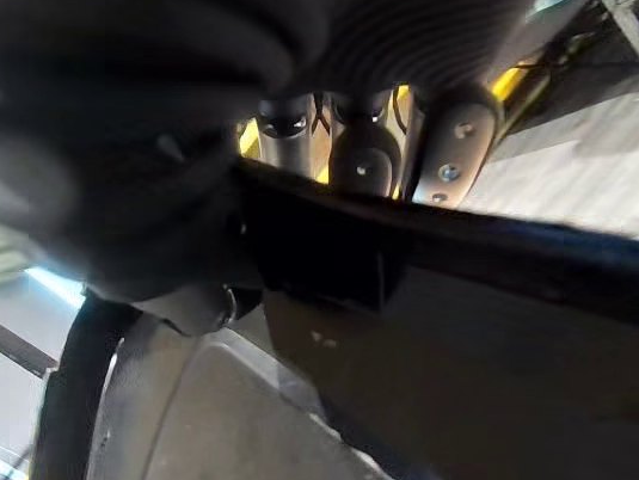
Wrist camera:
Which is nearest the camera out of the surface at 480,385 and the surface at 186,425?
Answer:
the surface at 480,385
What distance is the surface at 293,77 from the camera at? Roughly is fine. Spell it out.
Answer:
six centimetres
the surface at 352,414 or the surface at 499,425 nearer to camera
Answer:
the surface at 499,425
